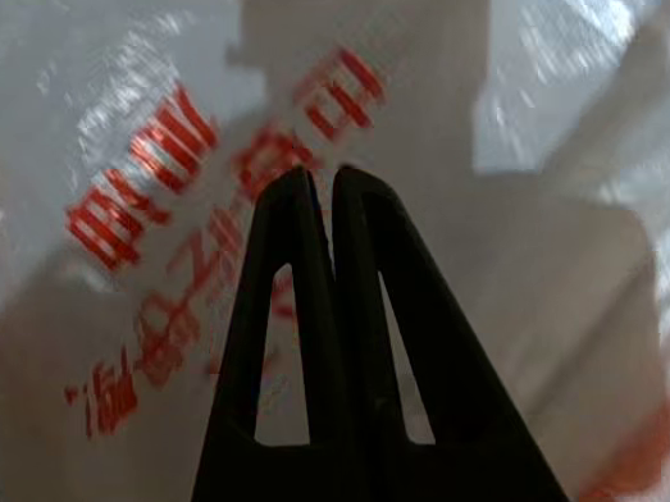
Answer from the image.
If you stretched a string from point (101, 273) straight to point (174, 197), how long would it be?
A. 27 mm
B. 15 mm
A

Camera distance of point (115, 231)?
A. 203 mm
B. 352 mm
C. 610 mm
A

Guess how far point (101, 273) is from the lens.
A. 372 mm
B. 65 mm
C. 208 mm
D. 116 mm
C

